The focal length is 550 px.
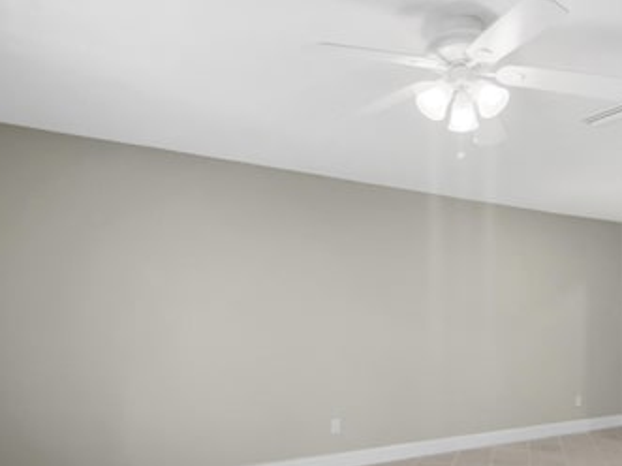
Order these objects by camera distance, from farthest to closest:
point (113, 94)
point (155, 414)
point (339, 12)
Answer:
point (155, 414), point (113, 94), point (339, 12)

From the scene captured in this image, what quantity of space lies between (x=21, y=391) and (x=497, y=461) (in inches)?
142

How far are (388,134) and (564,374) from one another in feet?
11.7

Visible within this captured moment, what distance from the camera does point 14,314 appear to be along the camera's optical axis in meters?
3.81

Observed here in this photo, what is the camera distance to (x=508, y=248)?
540cm

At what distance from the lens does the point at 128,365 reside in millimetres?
3996

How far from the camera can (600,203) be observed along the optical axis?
17.0 ft

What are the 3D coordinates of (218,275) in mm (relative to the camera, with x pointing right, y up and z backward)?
(-647, -342, -4310)

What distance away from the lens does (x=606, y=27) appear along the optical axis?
216cm

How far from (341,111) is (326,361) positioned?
2.11m

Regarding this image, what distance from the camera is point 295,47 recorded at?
2635 millimetres

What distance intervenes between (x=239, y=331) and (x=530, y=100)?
2638 mm

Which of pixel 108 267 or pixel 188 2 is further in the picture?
pixel 108 267

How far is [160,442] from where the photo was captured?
3973 mm

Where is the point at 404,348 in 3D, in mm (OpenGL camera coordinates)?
(853, -1046, -4797)

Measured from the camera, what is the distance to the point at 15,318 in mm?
3806

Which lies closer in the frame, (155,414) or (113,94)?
(113,94)

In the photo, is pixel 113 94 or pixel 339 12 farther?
pixel 113 94

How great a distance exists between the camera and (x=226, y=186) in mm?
4444

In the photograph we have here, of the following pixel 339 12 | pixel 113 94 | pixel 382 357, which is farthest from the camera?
pixel 382 357

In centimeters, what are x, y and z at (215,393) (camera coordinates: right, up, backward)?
(-68, -121, -416)

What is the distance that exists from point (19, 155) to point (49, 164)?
159mm

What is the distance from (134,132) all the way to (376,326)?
232 cm
